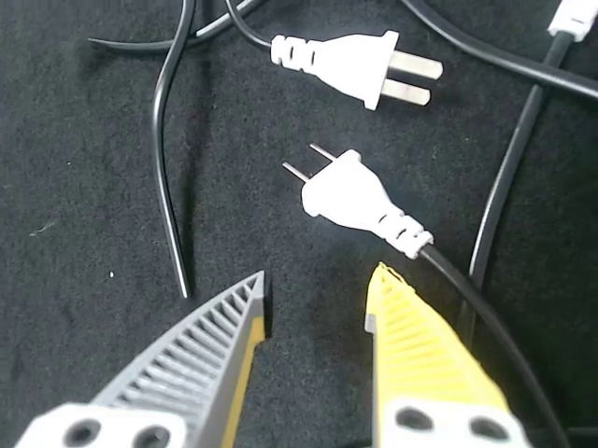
Point (x=135, y=35) closer than 50 cm to the lens? True or false?
=> True.
Depth to point (x=21, y=194), please. Measure in centimetres. Just the number.
=> 20.4
What's the distance from my viewpoint to point (x=361, y=259), in centimetres? Just the number.
=> 14.2
What's the distance to point (x=425, y=337) from the camera position, in centimetres? Just the number.
=> 10.3
